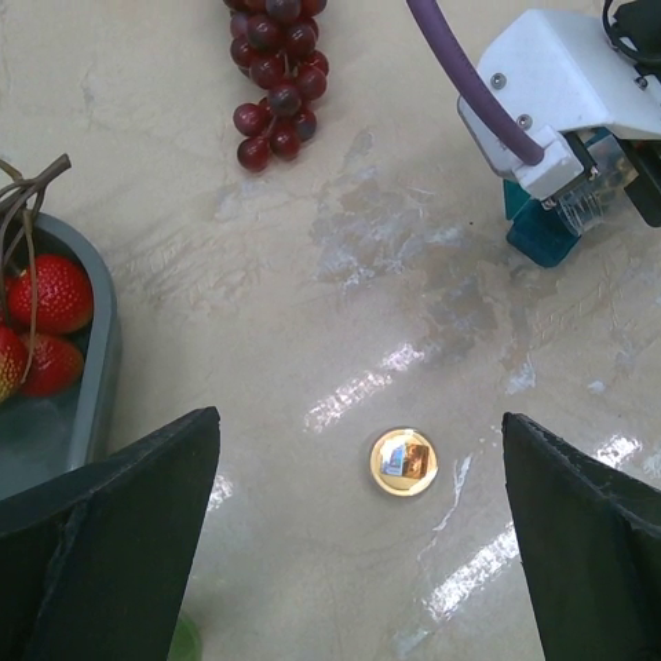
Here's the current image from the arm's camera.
the small gold cap depth: 29.6 centimeters
sideways move to the small gold cap: 1.6 centimeters to the right
fingertip-to-fruit tray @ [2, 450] lateral offset: 20.5 centimeters to the left
TCP to the fruit tray along tool axis: 6.8 centimeters
